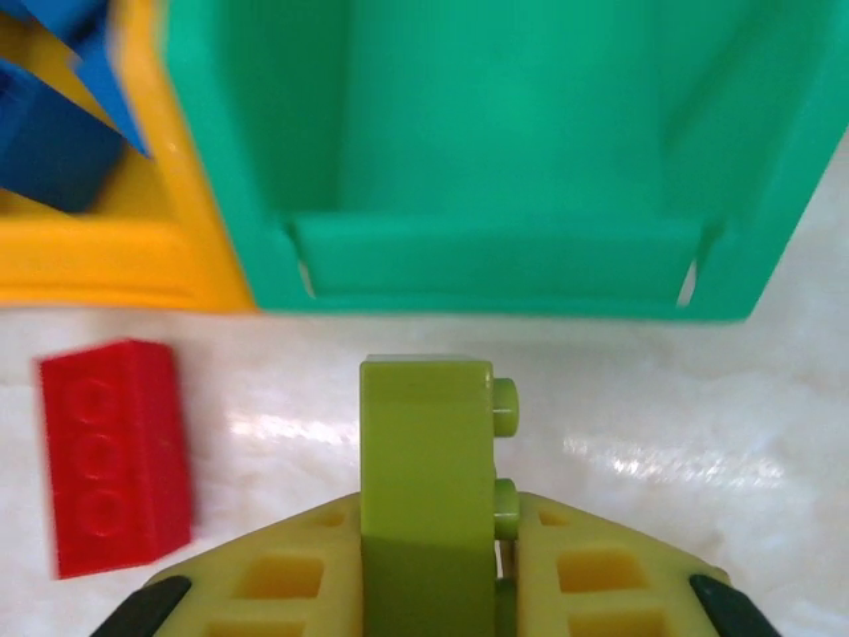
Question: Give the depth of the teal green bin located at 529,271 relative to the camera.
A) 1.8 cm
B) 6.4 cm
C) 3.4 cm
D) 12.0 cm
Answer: D) 12.0 cm

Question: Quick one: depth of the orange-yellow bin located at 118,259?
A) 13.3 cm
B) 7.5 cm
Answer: A) 13.3 cm

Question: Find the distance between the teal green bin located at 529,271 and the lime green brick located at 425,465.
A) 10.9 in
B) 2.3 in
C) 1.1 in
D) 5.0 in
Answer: B) 2.3 in

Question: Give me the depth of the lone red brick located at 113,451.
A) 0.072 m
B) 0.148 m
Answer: B) 0.148 m

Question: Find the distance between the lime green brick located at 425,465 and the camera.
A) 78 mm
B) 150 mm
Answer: A) 78 mm

